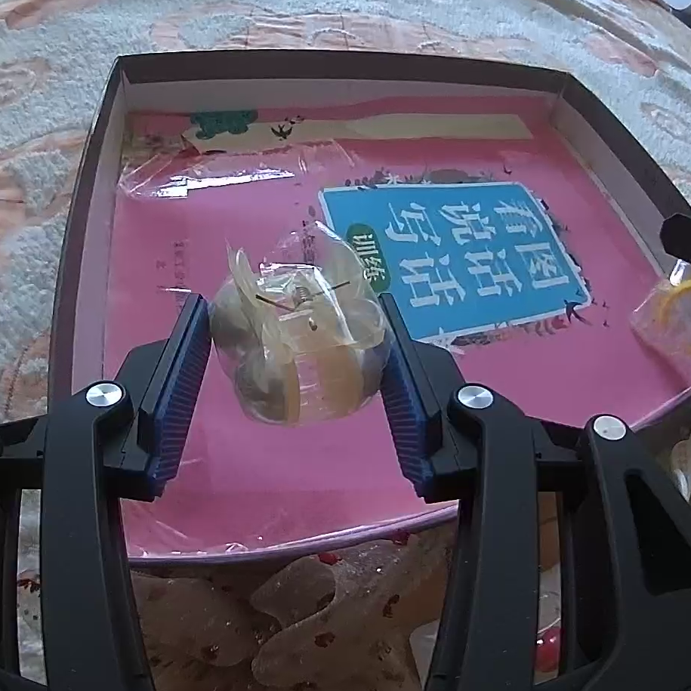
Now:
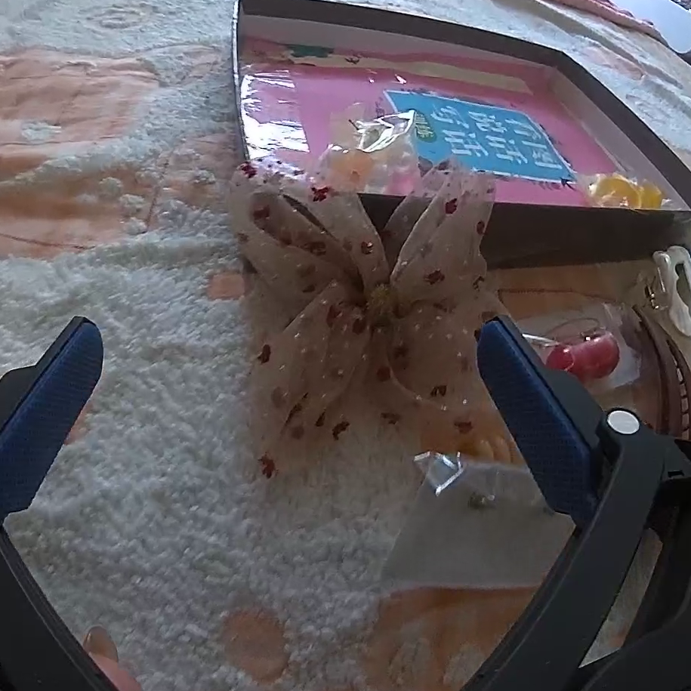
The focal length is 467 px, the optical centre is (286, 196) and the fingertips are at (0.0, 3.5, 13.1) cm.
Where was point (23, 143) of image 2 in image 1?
out of view
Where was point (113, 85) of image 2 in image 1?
out of view
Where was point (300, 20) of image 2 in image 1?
[208, 80]
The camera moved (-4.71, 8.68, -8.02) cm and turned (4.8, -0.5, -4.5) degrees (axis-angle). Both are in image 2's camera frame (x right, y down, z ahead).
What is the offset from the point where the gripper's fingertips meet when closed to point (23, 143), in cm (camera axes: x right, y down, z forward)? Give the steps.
In image 1: out of view, so can't triangulate
Depth by eye ≈ 21.9 cm
Right of the camera ≈ -14.0 cm
Down from the camera ≈ -2.8 cm
Offset = (right, down, depth) - fingertips = (-14.0, -2.8, 21.9) - (0.0, 3.5, 13.1) = (-14.0, -6.3, 8.8) cm
Between the fingers? no
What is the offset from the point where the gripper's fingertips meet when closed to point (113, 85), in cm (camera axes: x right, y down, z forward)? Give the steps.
In image 1: out of view, so can't triangulate
Depth by eye ≈ 27.2 cm
Right of the camera ≈ -10.8 cm
Down from the camera ≈ -6.9 cm
Offset = (right, down, depth) - fingertips = (-10.8, -6.9, 27.2) - (0.0, 3.5, 13.1) = (-10.8, -10.4, 14.1) cm
Between the fingers? no
